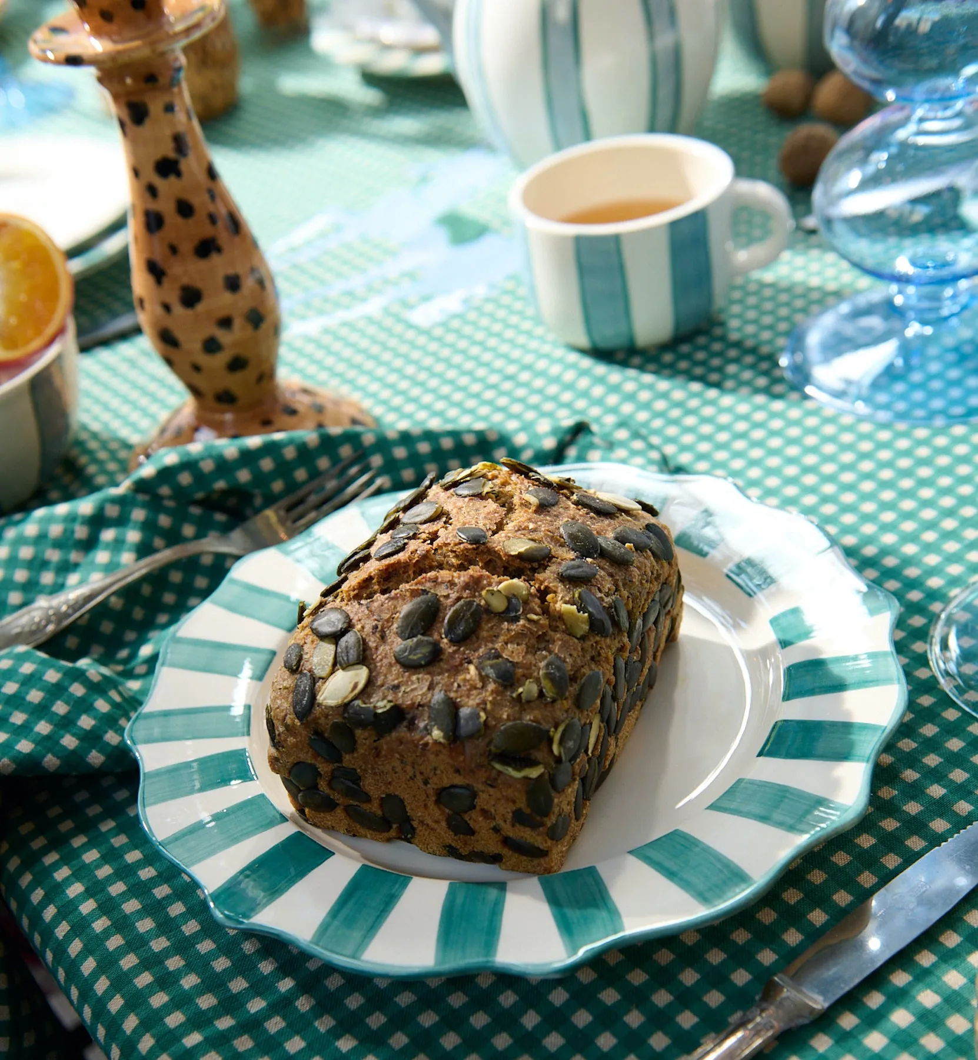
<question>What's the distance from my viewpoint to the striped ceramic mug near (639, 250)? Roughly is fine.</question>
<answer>Close to 713 mm.</answer>
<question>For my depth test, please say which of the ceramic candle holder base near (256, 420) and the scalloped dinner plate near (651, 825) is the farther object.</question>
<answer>My answer is the ceramic candle holder base.</answer>
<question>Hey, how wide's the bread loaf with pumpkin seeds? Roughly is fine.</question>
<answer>The bread loaf with pumpkin seeds: about 103 mm.</answer>
